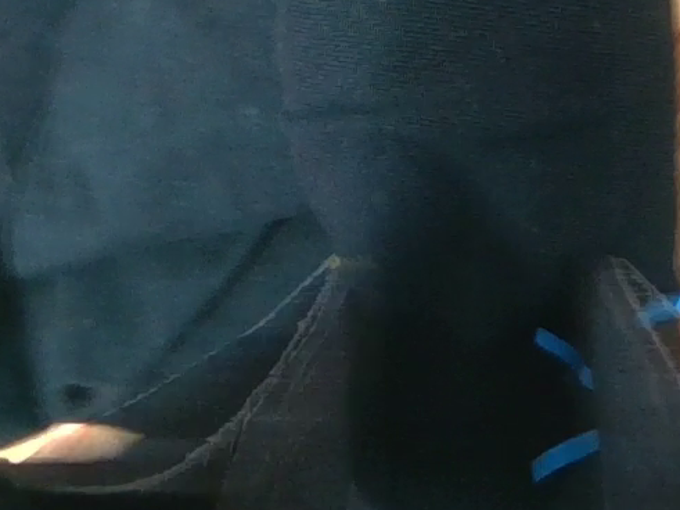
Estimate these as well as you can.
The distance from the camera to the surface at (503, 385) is 0.14 m.
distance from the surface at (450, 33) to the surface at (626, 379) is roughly 0.06 m
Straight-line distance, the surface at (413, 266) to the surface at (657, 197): 0.04 m.
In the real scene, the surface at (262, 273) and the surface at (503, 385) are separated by 0.08 m, point to point.
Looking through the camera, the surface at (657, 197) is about 0.14 m away.
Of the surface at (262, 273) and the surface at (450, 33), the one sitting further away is the surface at (262, 273).
